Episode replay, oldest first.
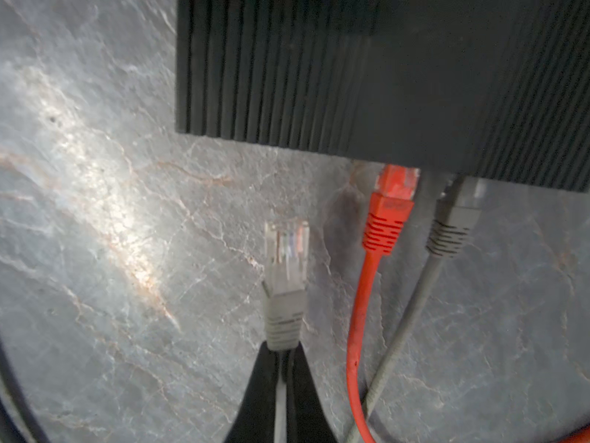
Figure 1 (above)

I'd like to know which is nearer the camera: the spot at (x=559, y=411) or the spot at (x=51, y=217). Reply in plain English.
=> The nearer to the camera, of the spot at (x=559, y=411) and the spot at (x=51, y=217), is the spot at (x=51, y=217).
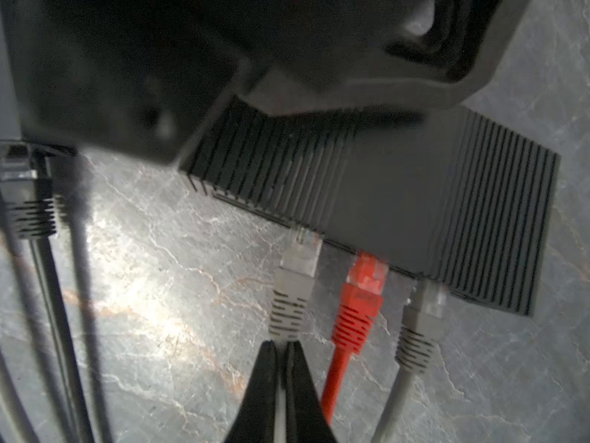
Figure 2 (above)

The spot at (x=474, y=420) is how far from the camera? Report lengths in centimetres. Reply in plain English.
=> In this image, the depth of the spot at (x=474, y=420) is roughly 16.5 centimeters.
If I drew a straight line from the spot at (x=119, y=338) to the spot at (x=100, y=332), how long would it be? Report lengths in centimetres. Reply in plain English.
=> Measured in 3D, the distance from the spot at (x=119, y=338) to the spot at (x=100, y=332) is 0.9 centimeters.
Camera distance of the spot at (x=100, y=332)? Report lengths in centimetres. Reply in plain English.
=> The camera's distance to the spot at (x=100, y=332) comes out to 11.7 centimeters.
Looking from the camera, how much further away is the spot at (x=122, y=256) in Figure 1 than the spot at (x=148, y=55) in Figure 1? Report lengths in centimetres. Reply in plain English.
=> The difference in camera distance, the spot at (x=122, y=256) in Figure 1 minus the spot at (x=148, y=55) in Figure 1, is 2.3 centimeters.
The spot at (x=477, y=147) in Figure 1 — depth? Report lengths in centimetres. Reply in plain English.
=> In camera coordinates, the spot at (x=477, y=147) in Figure 1 has a depth of 8.3 centimeters.
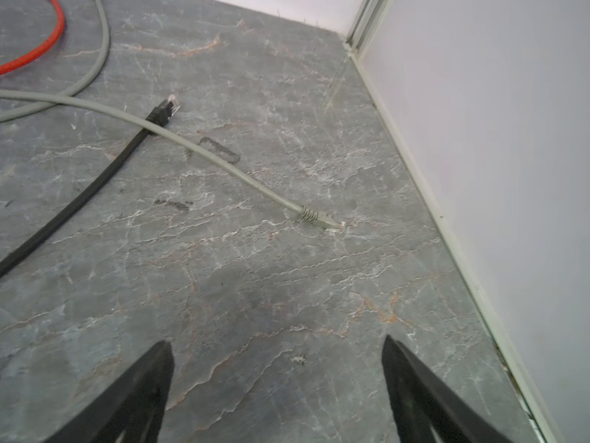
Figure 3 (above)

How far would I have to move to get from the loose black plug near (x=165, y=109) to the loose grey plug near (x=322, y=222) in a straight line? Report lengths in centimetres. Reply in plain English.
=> A straight line from the loose black plug near (x=165, y=109) to the loose grey plug near (x=322, y=222) would be 17.2 centimeters long.
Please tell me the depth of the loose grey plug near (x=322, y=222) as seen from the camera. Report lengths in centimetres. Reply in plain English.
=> In this image, the depth of the loose grey plug near (x=322, y=222) is roughly 22.4 centimeters.
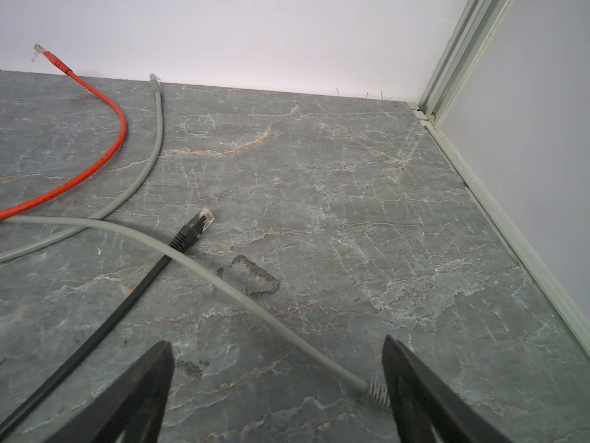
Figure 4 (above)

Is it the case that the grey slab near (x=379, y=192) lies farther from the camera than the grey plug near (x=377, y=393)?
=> Yes.
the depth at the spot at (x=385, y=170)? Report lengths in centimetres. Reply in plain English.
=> The camera's distance to the spot at (x=385, y=170) comes out to 28.8 centimeters.
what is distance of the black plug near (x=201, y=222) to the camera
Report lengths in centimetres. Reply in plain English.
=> In this image, the depth of the black plug near (x=201, y=222) is roughly 19.6 centimeters.
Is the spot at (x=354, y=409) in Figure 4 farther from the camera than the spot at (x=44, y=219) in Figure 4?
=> No.
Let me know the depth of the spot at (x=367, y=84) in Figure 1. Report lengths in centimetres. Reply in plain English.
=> The depth of the spot at (x=367, y=84) in Figure 1 is 7.1 centimeters.
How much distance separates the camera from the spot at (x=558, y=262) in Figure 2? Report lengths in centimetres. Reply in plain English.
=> The distance from the camera to the spot at (x=558, y=262) in Figure 2 is 15.6 centimeters.
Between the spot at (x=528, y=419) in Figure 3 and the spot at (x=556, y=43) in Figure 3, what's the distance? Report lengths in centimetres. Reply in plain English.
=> Straight-line distance, the spot at (x=528, y=419) in Figure 3 to the spot at (x=556, y=43) in Figure 3: 31.9 centimeters.
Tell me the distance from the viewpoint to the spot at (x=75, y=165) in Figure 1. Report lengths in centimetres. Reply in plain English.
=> The range from the camera to the spot at (x=75, y=165) in Figure 1 is 8.9 centimeters.
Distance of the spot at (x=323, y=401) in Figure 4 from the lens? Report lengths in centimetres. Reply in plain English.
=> In camera coordinates, the spot at (x=323, y=401) in Figure 4 has a depth of 14.8 centimeters.
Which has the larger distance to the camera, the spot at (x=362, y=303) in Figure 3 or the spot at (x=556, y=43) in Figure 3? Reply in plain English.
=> As for the spot at (x=362, y=303) in Figure 3 and the spot at (x=556, y=43) in Figure 3, the farther away is the spot at (x=556, y=43) in Figure 3.
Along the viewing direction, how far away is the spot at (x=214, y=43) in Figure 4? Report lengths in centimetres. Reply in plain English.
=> The photo places the spot at (x=214, y=43) in Figure 4 at a depth of 35.0 centimeters.
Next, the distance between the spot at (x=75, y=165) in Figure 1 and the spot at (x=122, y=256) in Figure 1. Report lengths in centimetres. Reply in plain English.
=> distance from the spot at (x=75, y=165) in Figure 1 to the spot at (x=122, y=256) in Figure 1 is roughly 3.9 centimeters
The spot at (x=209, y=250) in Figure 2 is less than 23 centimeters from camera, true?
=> Yes.
